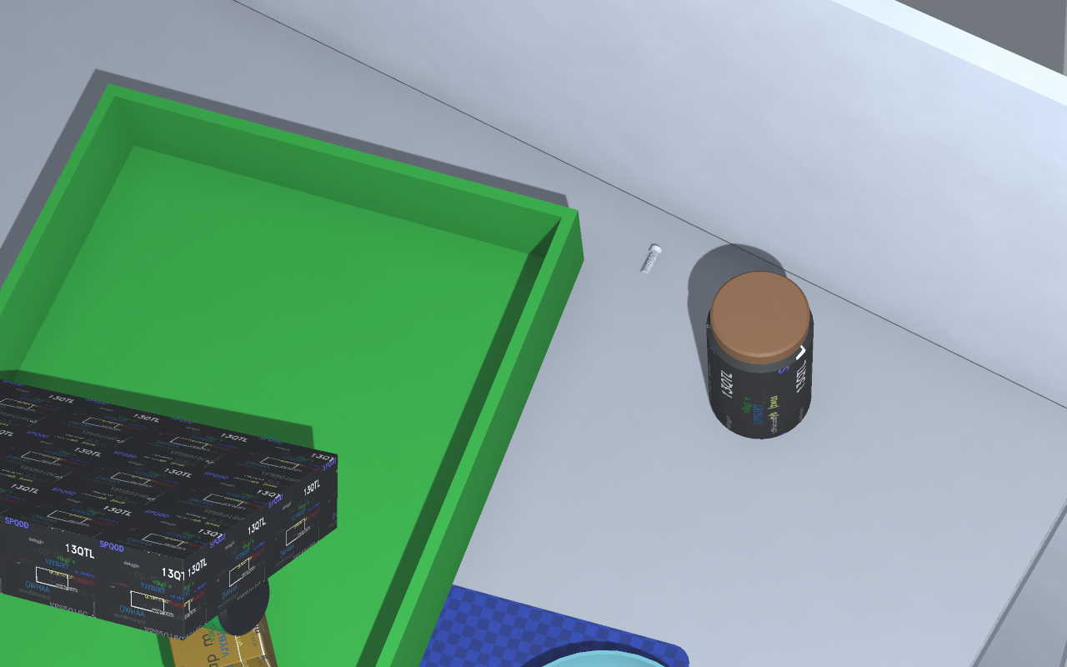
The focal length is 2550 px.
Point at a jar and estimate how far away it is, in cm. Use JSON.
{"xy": [759, 354], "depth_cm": 181.0}
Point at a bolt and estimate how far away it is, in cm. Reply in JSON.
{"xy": [651, 259], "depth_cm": 200.0}
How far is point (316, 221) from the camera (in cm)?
204.5
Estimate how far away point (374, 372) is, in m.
1.97
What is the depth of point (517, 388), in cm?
191.4
